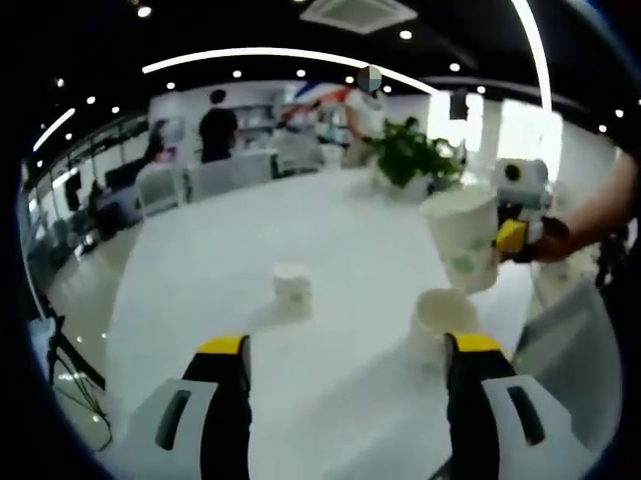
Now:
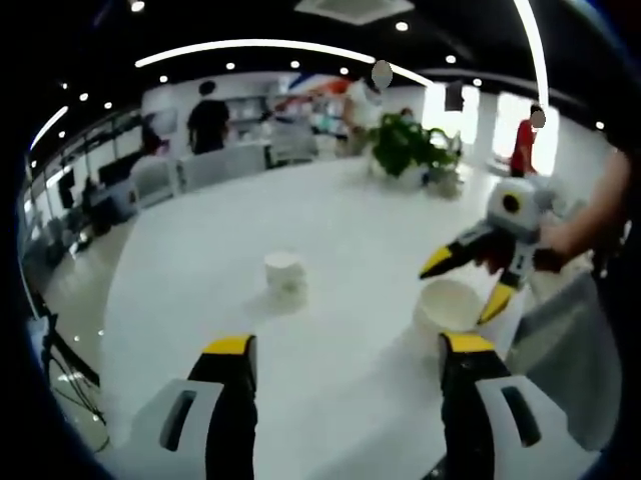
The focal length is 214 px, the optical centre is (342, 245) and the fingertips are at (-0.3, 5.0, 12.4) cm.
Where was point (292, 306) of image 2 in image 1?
[299, 317]
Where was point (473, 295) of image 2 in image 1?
[471, 303]
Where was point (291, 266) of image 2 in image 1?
[297, 277]
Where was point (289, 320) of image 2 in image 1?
[295, 329]
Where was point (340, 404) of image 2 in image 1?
[341, 409]
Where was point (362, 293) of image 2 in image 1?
[365, 304]
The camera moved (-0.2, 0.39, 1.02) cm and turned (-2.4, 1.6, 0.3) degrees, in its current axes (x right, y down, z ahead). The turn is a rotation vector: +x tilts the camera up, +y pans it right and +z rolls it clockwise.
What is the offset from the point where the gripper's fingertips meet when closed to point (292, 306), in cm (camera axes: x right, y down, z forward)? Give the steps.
Same point in image 1: (299, 317)
Lens distortion: small
Without the rotation = (299, 317) rotated by (2.4, -1.6, -0.3) degrees = (294, 308)
Shift in x = 294 - 292 = 2 px, too small to triangulate
Depth by eye ~ 31.1 cm
Right of the camera ~ -7.6 cm
Down from the camera ~ 9.3 cm
From the fingertips = (right, down, depth) - fingertips = (-7.6, 9.3, 31.1) - (-0.3, 5.0, 12.4) = (-7.3, 4.3, 18.7) cm
Between the fingers? no
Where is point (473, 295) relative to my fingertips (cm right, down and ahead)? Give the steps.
Same point in image 1: (471, 303)
Lens distortion: too large to triangulate
Depth by eye ~ 20.2 cm
Right of the camera ~ 14.5 cm
Down from the camera ~ 5.6 cm
From the fingertips = (right, down, depth) - fingertips = (14.5, 5.6, 20.2) - (-0.3, 5.0, 12.4) = (14.8, 0.6, 7.8) cm
Between the fingers? no
